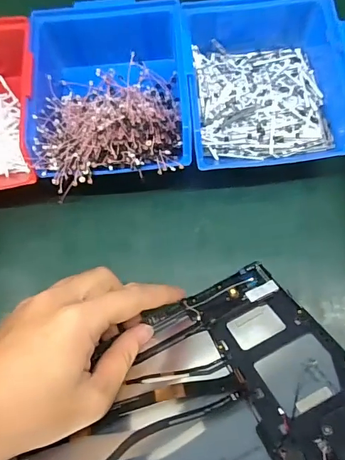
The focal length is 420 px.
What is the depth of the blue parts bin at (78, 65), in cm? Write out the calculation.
Endpoints: (167, 0), (167, 167)
True size ≈ 13.8 cm
Apparent size = 167 - 0 = 167 px
Distance = focal length · true size / apparent size = 420 · 13.8 / 167 = 34.7 cm
